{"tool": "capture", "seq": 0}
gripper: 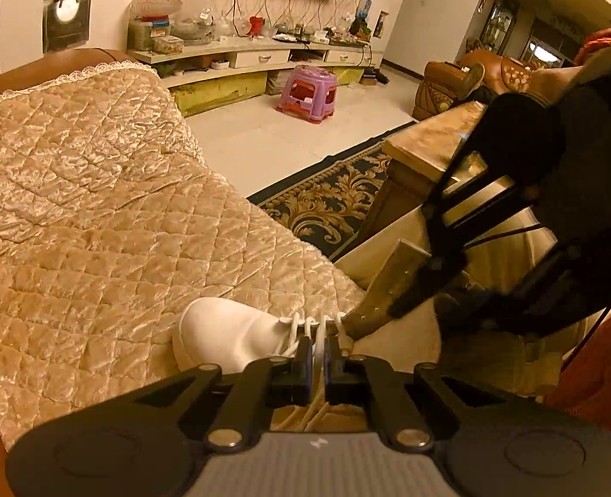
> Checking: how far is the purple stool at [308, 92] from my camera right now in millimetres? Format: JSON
{"value_mm": 1697}
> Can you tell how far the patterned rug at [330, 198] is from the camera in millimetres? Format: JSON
{"value_mm": 1238}
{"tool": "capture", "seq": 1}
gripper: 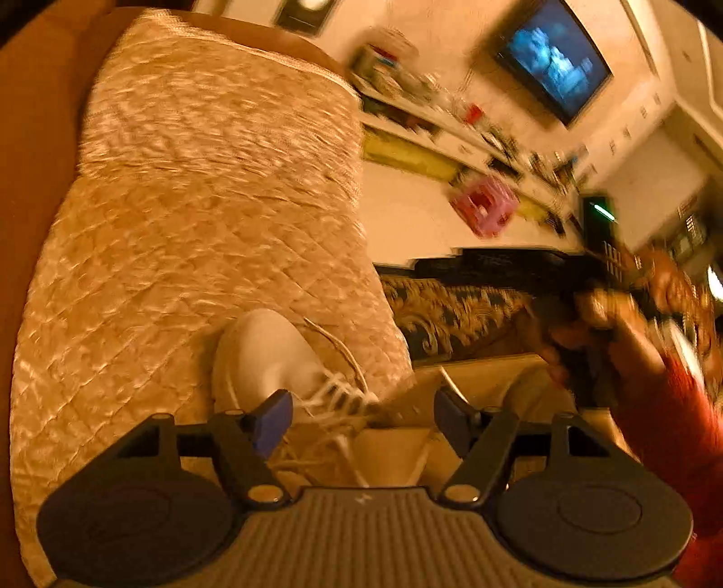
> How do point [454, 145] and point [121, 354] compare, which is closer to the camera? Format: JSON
{"value": "point [121, 354]"}
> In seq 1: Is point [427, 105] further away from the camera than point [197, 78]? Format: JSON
{"value": true}
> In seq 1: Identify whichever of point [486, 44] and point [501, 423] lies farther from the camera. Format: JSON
{"value": "point [486, 44]"}
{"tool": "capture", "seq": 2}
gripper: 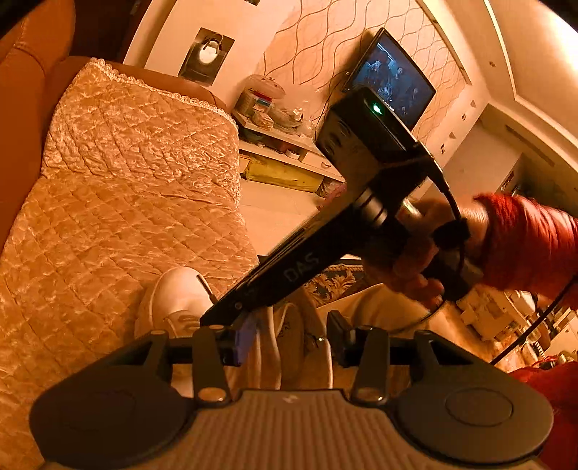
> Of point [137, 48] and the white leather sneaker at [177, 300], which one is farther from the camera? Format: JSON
{"value": "point [137, 48]"}
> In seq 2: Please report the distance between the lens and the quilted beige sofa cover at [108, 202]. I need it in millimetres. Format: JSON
{"value_mm": 426}
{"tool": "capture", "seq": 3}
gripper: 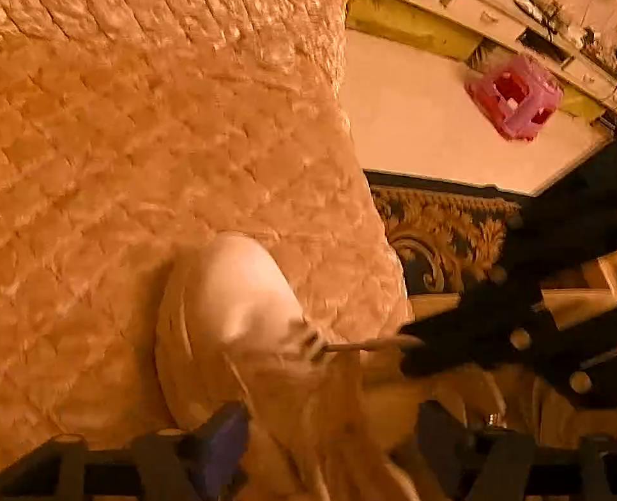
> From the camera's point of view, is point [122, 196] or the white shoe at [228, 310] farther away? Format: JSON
{"value": "point [122, 196]"}
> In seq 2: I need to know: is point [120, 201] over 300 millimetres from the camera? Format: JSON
{"value": true}
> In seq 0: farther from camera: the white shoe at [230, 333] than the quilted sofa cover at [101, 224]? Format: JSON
{"value": false}
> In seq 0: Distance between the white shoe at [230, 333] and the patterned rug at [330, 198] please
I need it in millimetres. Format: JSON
{"value_mm": 1019}
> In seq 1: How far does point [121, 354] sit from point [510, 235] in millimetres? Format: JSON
{"value_mm": 2245}
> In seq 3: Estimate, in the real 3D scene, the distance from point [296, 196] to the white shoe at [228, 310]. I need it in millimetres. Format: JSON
{"value_mm": 203}
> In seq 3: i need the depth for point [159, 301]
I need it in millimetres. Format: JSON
{"value_mm": 362}
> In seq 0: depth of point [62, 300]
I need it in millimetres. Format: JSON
{"value_mm": 309}
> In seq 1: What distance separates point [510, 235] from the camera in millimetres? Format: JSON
{"value_mm": 2063}
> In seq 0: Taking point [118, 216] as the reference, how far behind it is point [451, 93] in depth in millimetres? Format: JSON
{"value_mm": 1573}
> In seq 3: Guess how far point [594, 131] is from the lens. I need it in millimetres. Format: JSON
{"value_mm": 2563}
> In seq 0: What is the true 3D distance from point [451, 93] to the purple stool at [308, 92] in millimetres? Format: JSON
{"value_mm": 1115}
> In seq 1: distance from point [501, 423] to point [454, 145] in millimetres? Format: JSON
{"value_mm": 1930}
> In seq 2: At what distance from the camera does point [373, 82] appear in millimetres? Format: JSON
{"value_mm": 1807}
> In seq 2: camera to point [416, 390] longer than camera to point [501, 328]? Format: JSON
{"value": false}
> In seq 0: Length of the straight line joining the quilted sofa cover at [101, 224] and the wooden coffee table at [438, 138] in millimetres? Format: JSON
{"value_mm": 754}
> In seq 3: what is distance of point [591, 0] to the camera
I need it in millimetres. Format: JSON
{"value_mm": 2005}
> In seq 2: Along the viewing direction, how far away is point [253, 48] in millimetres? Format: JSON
{"value_mm": 1337}
